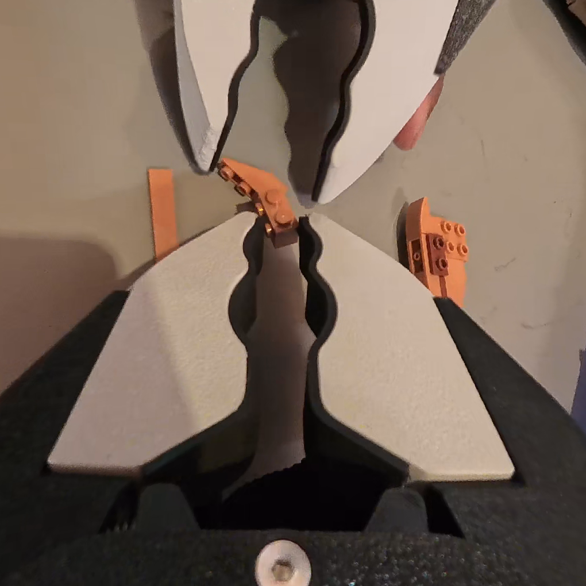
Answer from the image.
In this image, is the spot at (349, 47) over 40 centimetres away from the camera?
no
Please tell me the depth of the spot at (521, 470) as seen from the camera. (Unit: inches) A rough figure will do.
Maybe 3 inches.
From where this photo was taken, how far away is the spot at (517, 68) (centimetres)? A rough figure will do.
About 23 centimetres.
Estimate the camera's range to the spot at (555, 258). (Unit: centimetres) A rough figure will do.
It's about 21 centimetres away.
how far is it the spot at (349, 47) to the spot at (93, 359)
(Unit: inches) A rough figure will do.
I'd say 7 inches.
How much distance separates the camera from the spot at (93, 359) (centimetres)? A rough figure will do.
It's roughly 8 centimetres from the lens.
